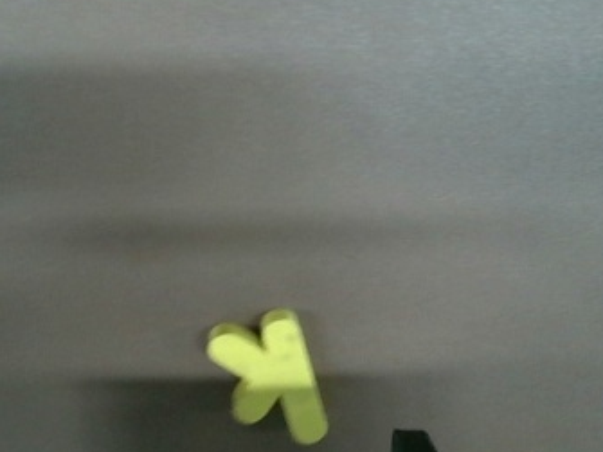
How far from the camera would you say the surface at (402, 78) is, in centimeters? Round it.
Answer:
16
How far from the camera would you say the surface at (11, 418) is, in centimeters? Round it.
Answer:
17
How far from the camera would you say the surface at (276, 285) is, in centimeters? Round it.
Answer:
17
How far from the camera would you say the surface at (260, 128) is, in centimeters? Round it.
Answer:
16
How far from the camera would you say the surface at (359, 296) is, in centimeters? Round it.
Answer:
18
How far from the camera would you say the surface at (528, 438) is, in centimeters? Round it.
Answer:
19
